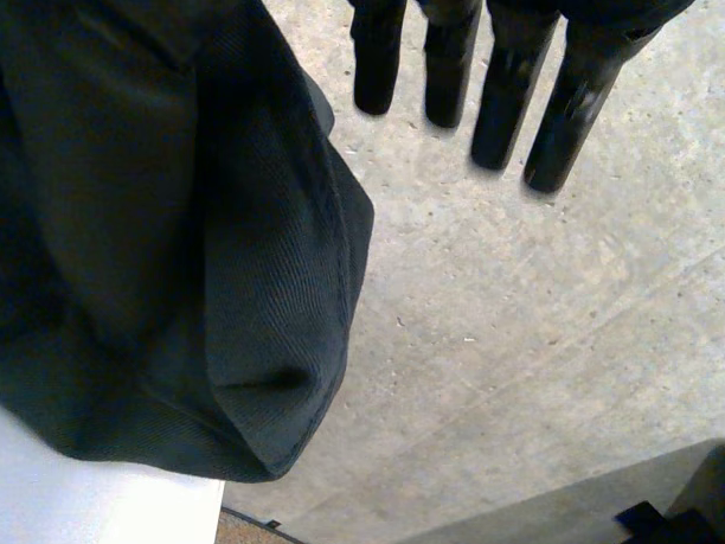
In camera coordinates, the spot at pixel (424, 481) has a depth of 90.1 cm.
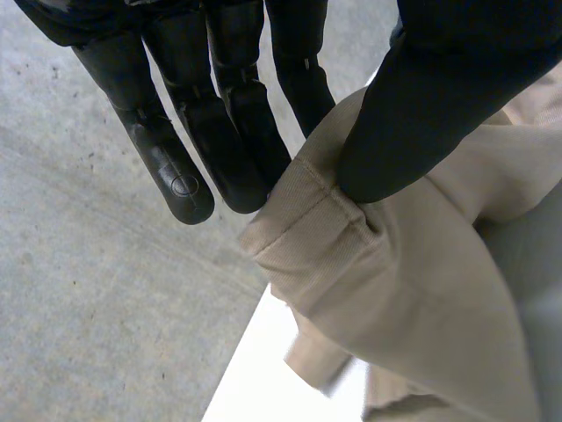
In camera coordinates, the spot at pixel (140, 366) has a depth of 61.1 cm.
